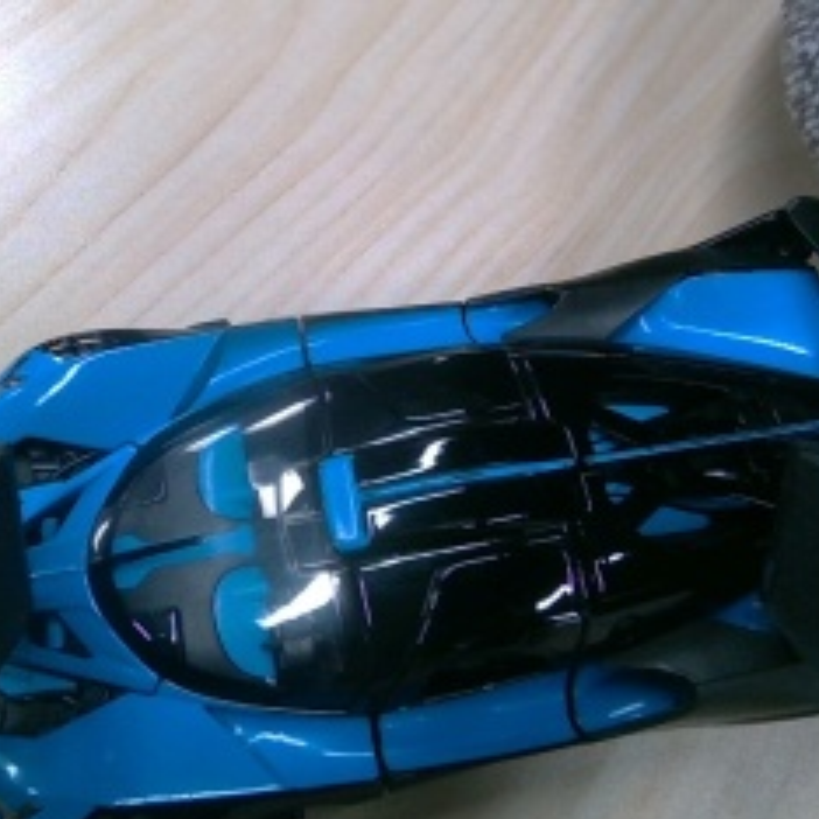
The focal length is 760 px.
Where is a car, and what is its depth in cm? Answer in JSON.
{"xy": [397, 519], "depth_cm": 9.2}
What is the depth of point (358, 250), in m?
0.145
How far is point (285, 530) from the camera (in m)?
0.094
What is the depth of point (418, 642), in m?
0.089
